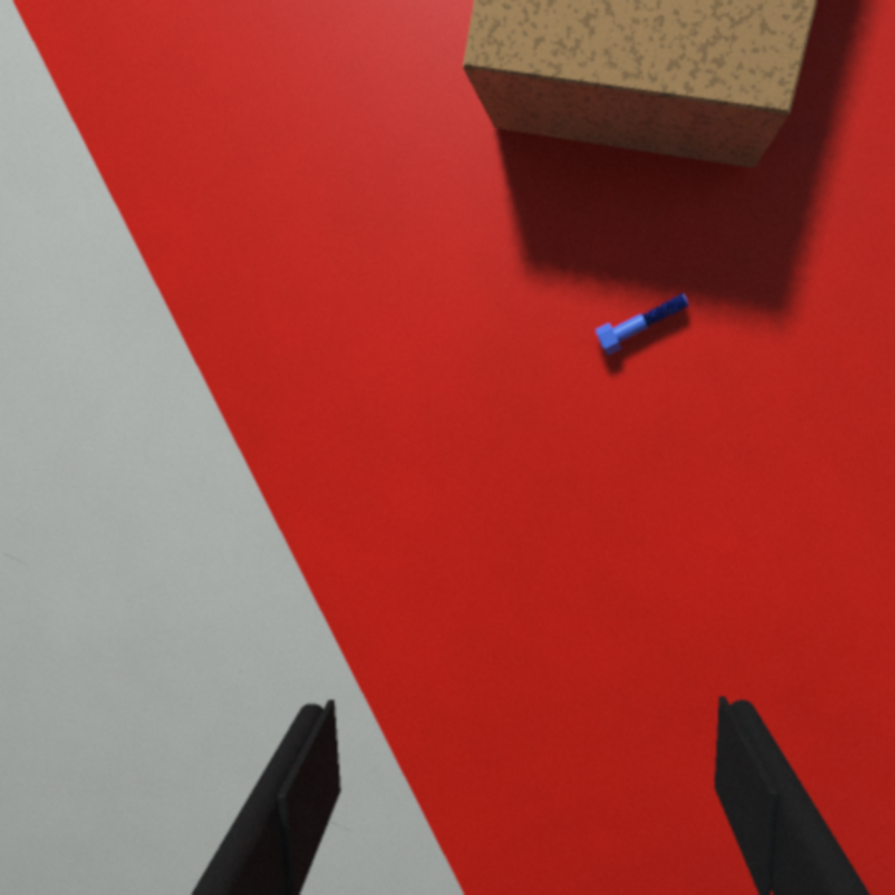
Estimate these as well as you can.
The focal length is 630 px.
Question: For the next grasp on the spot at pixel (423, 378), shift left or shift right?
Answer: left

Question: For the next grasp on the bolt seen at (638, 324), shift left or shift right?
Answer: right

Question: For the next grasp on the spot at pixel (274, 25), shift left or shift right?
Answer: left

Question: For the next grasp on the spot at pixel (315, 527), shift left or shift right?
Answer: left

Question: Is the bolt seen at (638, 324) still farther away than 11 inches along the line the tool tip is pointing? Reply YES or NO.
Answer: NO

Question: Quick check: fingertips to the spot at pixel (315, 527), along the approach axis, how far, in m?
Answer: ~0.161 meters

